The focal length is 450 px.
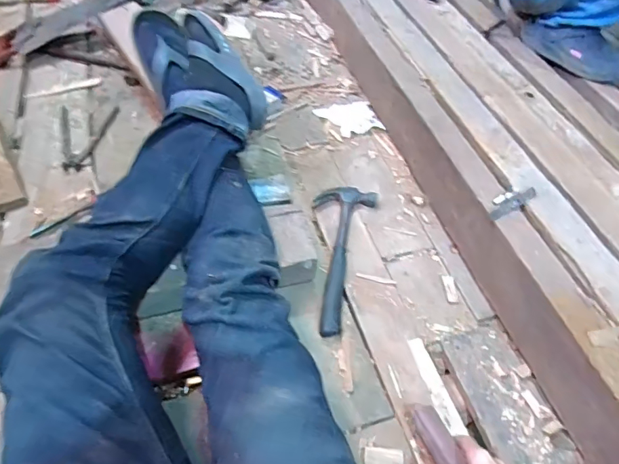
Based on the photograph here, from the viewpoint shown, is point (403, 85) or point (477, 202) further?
point (403, 85)

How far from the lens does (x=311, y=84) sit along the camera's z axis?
3.981ft

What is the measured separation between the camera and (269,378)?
45.9cm

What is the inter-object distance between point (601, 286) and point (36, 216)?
982 millimetres

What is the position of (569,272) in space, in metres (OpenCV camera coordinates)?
(0.402, 0.063, 0.661)

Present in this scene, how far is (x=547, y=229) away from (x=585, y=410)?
27.9 centimetres

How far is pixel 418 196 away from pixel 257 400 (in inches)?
23.88

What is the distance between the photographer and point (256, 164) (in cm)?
99.9

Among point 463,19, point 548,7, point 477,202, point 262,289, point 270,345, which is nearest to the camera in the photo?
point 270,345

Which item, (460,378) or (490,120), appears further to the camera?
(490,120)

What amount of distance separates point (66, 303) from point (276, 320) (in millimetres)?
226

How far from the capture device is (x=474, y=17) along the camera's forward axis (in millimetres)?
1338

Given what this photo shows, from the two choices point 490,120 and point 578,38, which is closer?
point 490,120

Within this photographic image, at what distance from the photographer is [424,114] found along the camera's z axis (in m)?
0.915

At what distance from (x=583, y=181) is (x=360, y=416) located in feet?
1.928

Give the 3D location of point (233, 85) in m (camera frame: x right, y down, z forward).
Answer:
(-0.138, -0.273, 0.859)

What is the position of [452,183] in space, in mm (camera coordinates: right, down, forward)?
(267, -89, 818)

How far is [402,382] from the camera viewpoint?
67.8 centimetres

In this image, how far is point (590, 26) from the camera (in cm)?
105.7

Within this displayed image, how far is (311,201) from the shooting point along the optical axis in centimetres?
91.0

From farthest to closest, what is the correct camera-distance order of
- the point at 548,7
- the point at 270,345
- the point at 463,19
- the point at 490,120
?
1. the point at 463,19
2. the point at 548,7
3. the point at 490,120
4. the point at 270,345

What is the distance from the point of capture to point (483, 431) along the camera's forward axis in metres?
0.632

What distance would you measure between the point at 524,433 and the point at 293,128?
79.2 centimetres
